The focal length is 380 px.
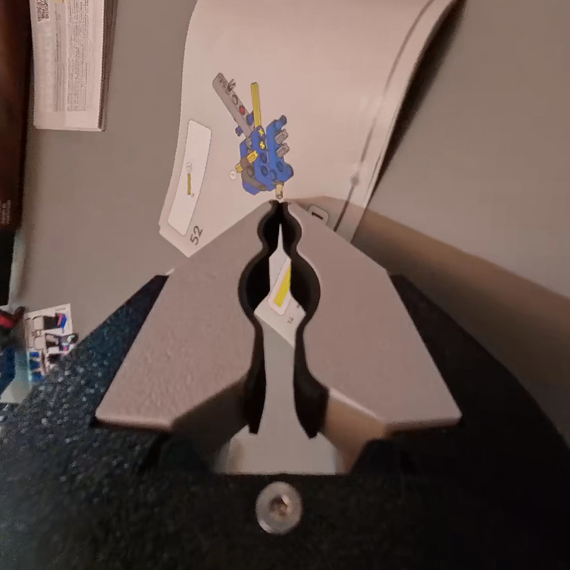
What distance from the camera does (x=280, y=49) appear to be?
13.8 cm

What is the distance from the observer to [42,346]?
30.0cm

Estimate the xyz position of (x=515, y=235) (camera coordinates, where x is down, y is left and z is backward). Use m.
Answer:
(-0.015, -0.064, -0.106)

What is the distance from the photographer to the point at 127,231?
22.1 centimetres

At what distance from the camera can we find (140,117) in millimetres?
206

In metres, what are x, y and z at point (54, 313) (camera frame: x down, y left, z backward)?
(0.018, 0.171, -0.285)

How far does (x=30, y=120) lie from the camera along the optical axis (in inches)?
11.61

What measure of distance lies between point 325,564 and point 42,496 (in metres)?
0.041

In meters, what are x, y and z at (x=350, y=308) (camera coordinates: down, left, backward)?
(0.004, -0.015, -0.089)

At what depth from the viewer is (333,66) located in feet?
0.415

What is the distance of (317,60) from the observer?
0.425ft

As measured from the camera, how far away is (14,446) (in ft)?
0.207

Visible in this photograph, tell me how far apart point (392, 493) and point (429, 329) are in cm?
3.8

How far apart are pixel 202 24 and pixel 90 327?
0.640ft

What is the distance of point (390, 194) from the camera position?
0.126m
